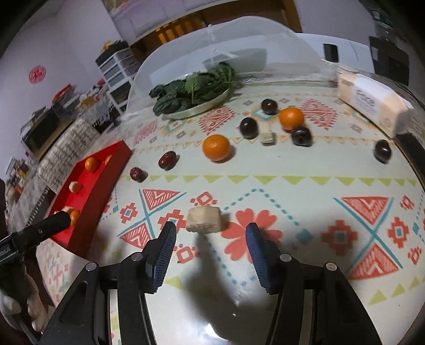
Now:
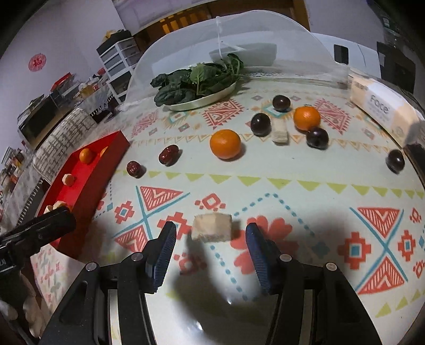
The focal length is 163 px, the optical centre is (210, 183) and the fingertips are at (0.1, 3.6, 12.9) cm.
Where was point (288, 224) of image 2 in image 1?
[273, 215]
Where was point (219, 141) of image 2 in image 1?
[211, 146]
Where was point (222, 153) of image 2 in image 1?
[213, 156]
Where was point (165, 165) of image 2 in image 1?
[164, 169]
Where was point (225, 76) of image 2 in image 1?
[217, 84]
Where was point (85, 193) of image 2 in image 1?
[92, 199]
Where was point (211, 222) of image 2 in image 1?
[201, 214]
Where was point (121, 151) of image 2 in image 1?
[124, 159]
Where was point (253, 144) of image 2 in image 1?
[242, 146]
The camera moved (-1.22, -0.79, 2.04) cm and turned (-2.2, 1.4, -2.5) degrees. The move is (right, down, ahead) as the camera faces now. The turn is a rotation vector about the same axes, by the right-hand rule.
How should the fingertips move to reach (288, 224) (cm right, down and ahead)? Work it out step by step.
Match in image 1: (273, 215)
Lens distortion: too large to triangulate
Estimated depth: about 12.1 cm
Right of the camera: about 6.5 cm
Down from the camera: about 3.4 cm
From the fingertips = (right, down, depth) - fingertips = (6.5, 3.4, 12.1) - (0.1, 3.6, 12.9) = (6.4, -0.2, -0.8) cm
Is that point where the fingertips would close? no
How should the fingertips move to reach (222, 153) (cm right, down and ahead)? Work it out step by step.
Match in image 1: (213, 156)
Lens distortion: small
With the camera's turn undone = (213, 156) rotated by (2.2, -1.4, 2.5) degrees = (210, 150)
Disparity in x = 210 - 222 = -12 px
Pixels from centre = 210 - 210 = 0 px
Depth = (focal length * move right - pixels from centre * move ahead) / disparity = (163 * (-1.22) - 0 * 2.04) / (-12) = (-198.86 - 0) / (-12) = -198.86 / (-12) = 16.6 cm
Right of the camera = (x - centre x) * depth / focal length = (222 - 210) * 16.6 / 163 = 1.2 cm
Down from the camera = (y - centre y) * depth / focal length = (153 - 183) * 16.6 / 163 = -3.1 cm
From the fingertips = (right, down, depth) - fingertips = (1.2, -3.1, 16.6) - (0.1, 3.6, 12.9) = (1.1, -6.7, 3.7) cm
Is that point where the fingertips would close? no
